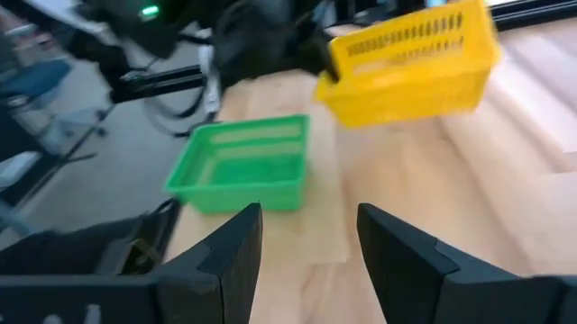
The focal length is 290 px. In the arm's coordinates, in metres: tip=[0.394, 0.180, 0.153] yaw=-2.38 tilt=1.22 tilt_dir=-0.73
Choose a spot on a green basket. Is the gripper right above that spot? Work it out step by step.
Green basket: at (241, 166)
Spot straight below the gripper: below the picture
Gap right in the picture ≈ -0.110 m
Gap up in the picture ≈ 0.228 m
Picture right, in the arm's axes = (cos(yaw), sin(yaw)) = (cos(-2.38), sin(-2.38)) = (-0.724, -0.690)
Picture up, in the arm's axes = (-sin(yaw), cos(yaw)) = (0.690, -0.724)
Move = gap right * picture right + gap up * picture up = -0.110 * (-0.724, -0.690) + 0.228 * (0.690, -0.724) = (0.237, -0.089) m
Target = tip + move = (0.394, 0.180) + (0.237, -0.089) = (0.631, 0.091) m
Distance to move = sqrt(0.237^2 + (-0.089)^2) = 0.253 m
Lined up (within 0.02 m)? 0.253 >= 0.02, so no
